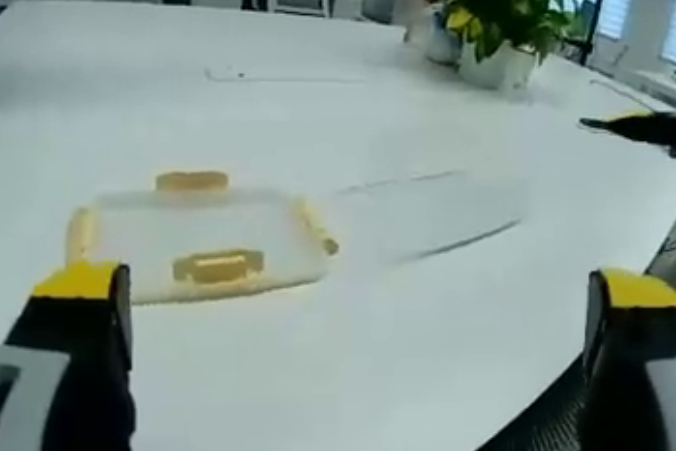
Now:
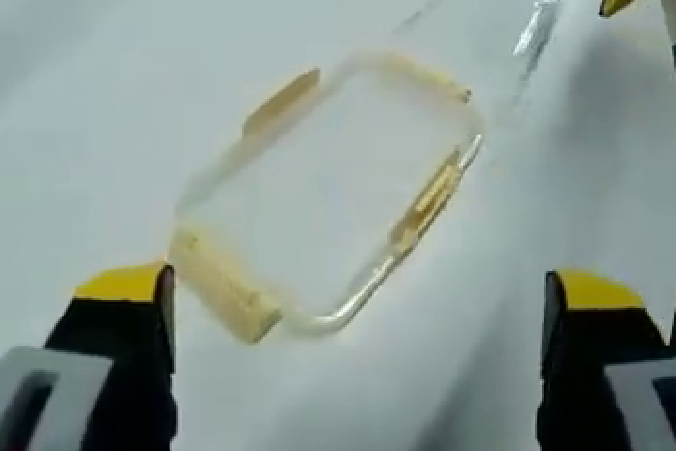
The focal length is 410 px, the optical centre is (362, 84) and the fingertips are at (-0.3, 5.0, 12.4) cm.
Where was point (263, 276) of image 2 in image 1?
[101, 255]
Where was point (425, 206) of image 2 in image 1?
[208, 267]
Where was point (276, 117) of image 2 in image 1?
[184, 190]
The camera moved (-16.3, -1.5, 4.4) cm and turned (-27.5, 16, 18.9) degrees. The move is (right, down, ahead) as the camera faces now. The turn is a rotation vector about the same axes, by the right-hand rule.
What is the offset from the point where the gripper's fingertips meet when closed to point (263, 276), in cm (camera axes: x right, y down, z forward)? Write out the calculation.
In image 1: (101, 255)
Lens distortion: too large to triangulate
Depth by eye ≈ 17.8 cm
Right of the camera ≈ -4.8 cm
Down from the camera ≈ 9.3 cm
Offset = (right, down, depth) - fingertips = (-4.8, 9.3, 17.8) - (-0.3, 5.0, 12.4) = (-4.5, 4.3, 5.4) cm
Is that point where the fingertips would close? no
